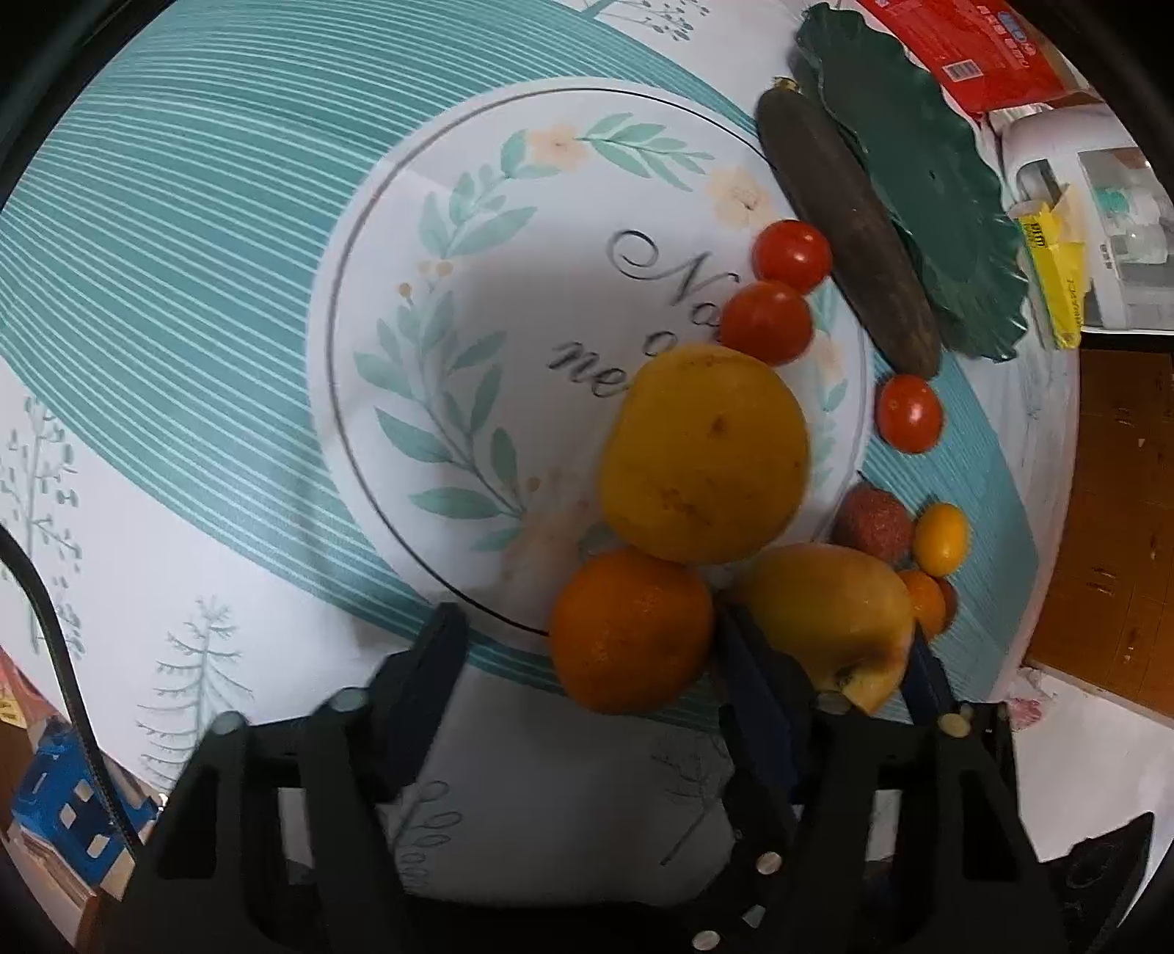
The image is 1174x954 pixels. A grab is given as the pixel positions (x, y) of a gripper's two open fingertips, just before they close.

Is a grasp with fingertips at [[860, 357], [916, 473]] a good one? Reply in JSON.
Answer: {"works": true}

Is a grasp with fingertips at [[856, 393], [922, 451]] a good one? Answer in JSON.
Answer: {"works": true}

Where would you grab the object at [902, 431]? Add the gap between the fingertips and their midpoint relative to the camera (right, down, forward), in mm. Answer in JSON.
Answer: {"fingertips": [[856, 337], [922, 478]], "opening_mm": 81, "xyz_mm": [135, -36, 159]}

